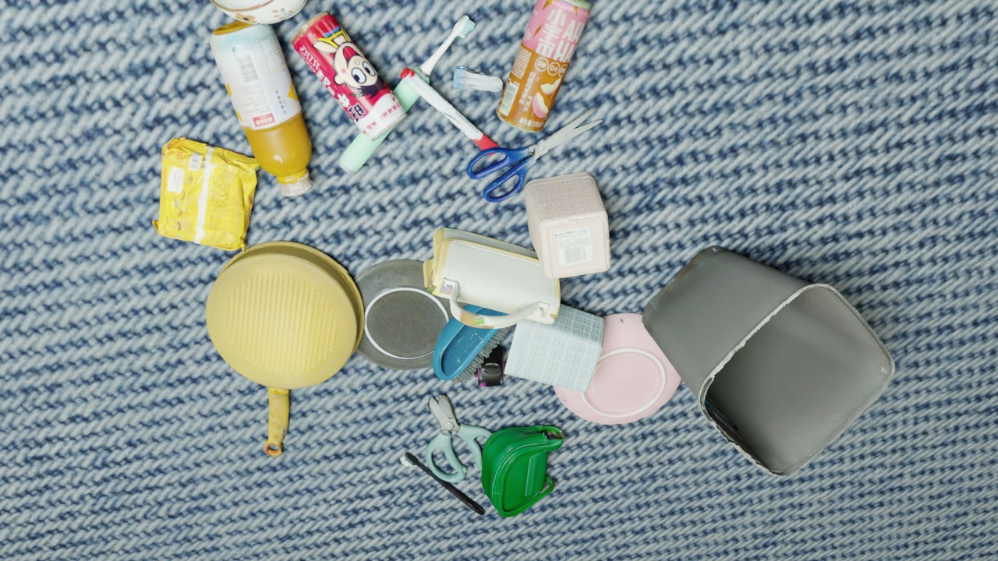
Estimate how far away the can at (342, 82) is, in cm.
76.3
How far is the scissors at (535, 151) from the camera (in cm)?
84.3
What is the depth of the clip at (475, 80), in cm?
80.6
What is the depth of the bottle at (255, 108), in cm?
78.2
